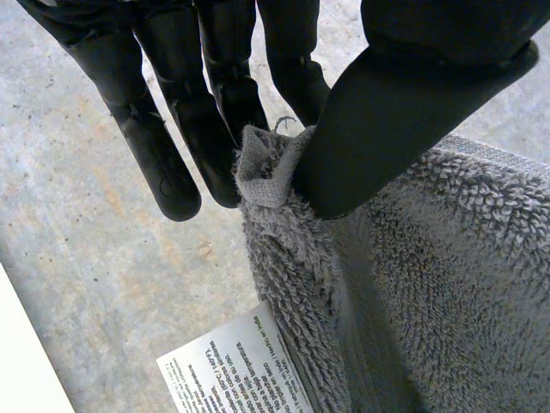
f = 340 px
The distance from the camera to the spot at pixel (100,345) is 590 millimeters.
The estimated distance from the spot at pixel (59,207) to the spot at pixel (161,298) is 260 millimeters.
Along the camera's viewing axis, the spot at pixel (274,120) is 703 millimeters out.
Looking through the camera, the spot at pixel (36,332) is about 586 millimeters away.
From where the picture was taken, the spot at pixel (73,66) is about 688 millimeters away.
